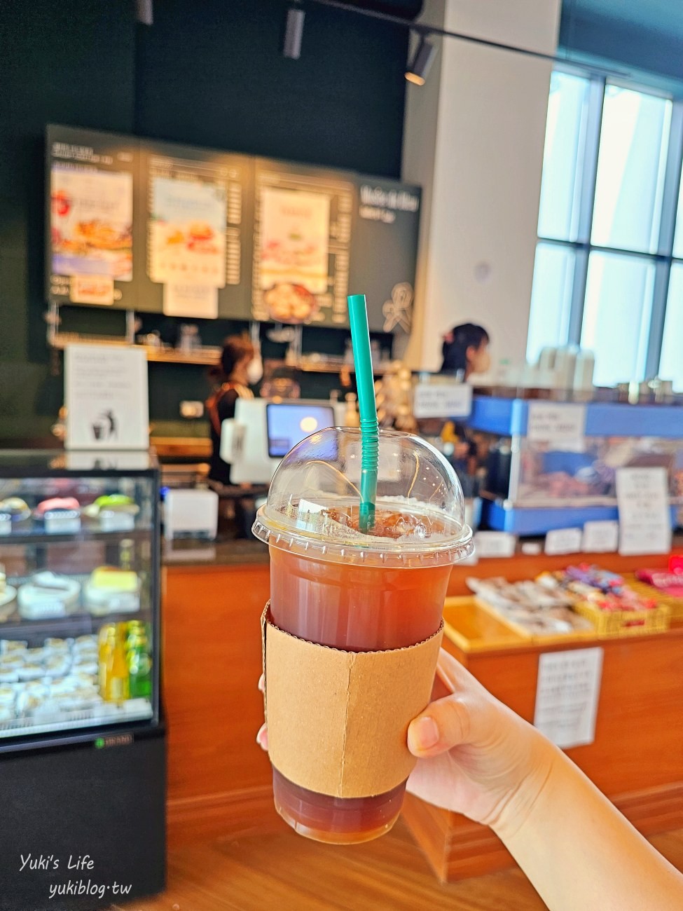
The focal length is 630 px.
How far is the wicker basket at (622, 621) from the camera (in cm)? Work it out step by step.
Edges: (575, 611), (670, 614)
True size ≈ 33.7 cm
Size in pixels = √((670 − 575)² + (614 − 611)²) = 95 px
Distance from the camera = focal length × true size / size in pixels = 630 × 33.7 / 95 = 223.5 cm
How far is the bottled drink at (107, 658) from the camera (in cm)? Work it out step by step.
Edges: (106, 624), (106, 701)
True size ≈ 26.8 cm
Size in pixels = 701 − 624 = 77 px
Distance from the camera = focal length × true size / size in pixels = 630 × 26.8 / 77 = 219.3 cm
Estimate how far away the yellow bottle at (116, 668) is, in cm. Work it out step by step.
Edges: (116, 623), (115, 704)
True size ≈ 27.5 cm
Size in pixels = √((116 − 115)² + (704 − 623)²) = 81 px
Distance from the camera = focal length × true size / size in pixels = 630 × 27.5 / 81 = 213.9 cm
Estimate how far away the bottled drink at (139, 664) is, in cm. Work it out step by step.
Edges: (136, 620), (141, 697)
True size ≈ 26.6 cm
Size in pixels = √((141 − 136)² + (697 − 620)²) = 77 px
Distance from the camera = focal length × true size / size in pixels = 630 × 26.6 / 77 = 217.6 cm
